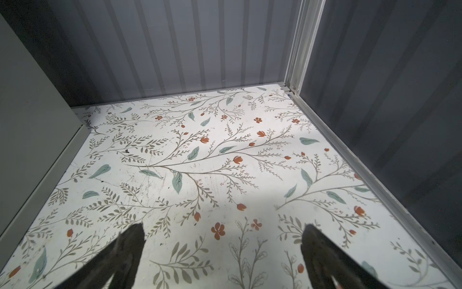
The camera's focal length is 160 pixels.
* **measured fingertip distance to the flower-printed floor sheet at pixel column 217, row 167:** 16.3 cm
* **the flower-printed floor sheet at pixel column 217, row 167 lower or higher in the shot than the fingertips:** higher
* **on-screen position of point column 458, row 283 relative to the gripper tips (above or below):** below
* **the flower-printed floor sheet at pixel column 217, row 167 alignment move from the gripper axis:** 0.6 cm left / 6.2 cm down
